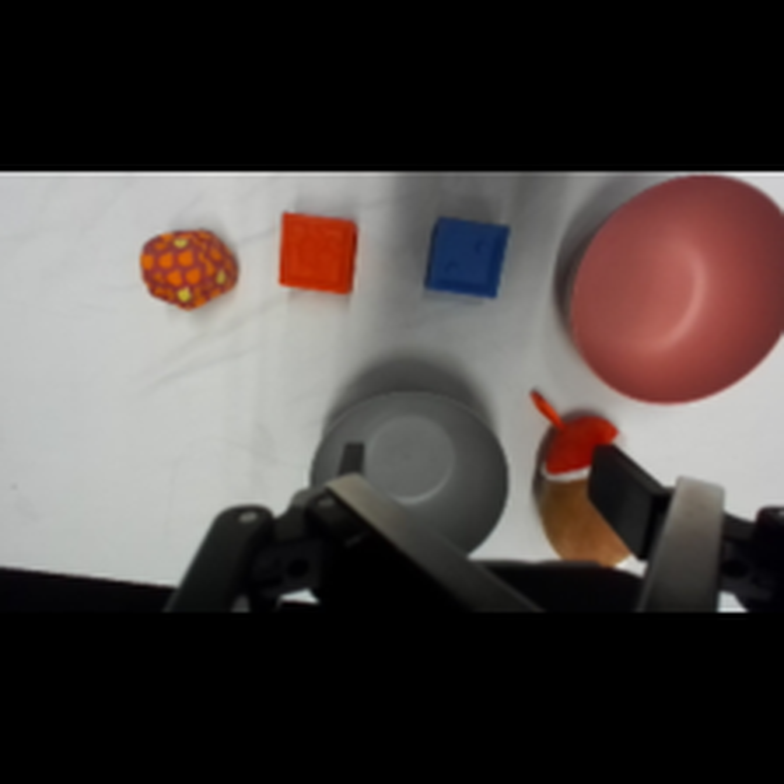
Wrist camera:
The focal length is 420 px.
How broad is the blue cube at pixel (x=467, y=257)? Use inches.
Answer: about 2.3 inches
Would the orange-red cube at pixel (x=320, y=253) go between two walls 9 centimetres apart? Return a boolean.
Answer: true
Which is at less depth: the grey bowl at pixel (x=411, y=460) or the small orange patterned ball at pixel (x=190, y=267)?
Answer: the small orange patterned ball
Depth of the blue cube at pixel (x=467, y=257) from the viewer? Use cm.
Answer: about 33.7 centimetres
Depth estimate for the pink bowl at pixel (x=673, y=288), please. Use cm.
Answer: about 38.6 centimetres
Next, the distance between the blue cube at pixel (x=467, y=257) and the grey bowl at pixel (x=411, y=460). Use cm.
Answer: about 20.1 centimetres
